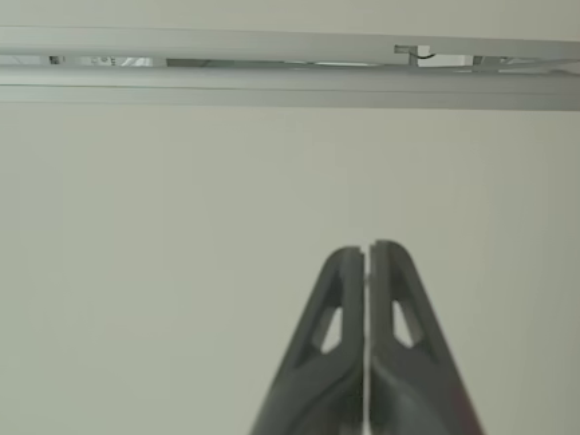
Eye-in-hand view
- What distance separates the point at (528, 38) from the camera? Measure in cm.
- 61.6 centimetres
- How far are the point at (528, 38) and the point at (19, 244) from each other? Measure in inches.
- 24.8 inches
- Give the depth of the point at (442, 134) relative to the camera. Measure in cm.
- 67.7 centimetres
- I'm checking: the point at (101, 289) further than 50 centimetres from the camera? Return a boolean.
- True
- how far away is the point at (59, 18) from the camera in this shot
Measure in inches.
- 26.9 inches
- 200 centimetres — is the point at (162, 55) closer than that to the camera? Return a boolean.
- True
